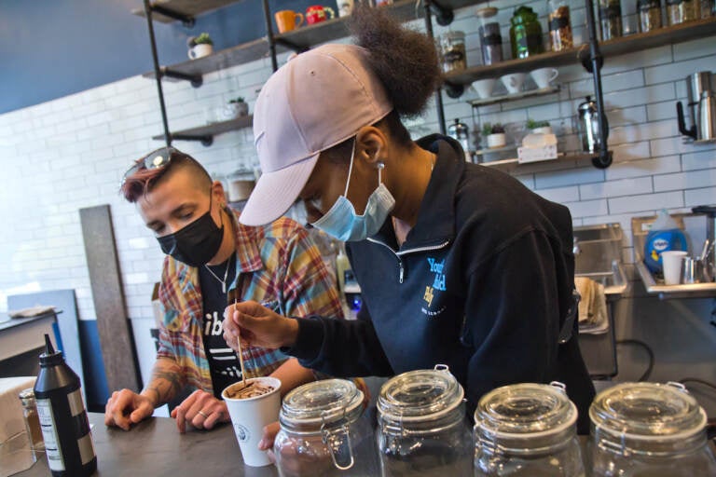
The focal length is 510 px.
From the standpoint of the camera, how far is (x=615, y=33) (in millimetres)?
3035

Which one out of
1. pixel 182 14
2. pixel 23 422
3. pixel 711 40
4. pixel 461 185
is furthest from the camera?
pixel 182 14

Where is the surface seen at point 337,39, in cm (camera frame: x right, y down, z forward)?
(-16, -153, 394)

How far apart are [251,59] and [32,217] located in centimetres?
309

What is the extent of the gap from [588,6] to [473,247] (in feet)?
8.24

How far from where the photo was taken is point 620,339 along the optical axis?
3.43 m

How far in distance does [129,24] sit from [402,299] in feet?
15.0

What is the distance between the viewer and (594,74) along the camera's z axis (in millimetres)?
3020

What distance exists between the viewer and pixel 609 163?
328 cm

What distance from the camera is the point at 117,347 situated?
4984mm

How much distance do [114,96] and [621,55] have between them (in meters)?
4.29

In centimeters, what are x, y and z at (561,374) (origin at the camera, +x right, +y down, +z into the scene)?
(49, 33, 123)

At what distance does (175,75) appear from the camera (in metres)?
4.29

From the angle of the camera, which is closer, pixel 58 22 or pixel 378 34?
pixel 378 34

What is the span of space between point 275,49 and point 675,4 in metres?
2.56

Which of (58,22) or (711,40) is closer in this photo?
(711,40)

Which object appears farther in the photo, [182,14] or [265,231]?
[182,14]

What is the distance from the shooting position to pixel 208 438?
1.29 metres

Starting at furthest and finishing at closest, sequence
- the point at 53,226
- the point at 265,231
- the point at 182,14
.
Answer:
the point at 53,226 > the point at 182,14 > the point at 265,231

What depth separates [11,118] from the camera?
537 cm

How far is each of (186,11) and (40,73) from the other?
195 centimetres

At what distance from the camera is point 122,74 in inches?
189

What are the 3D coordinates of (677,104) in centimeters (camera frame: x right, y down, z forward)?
(188, -79, 301)
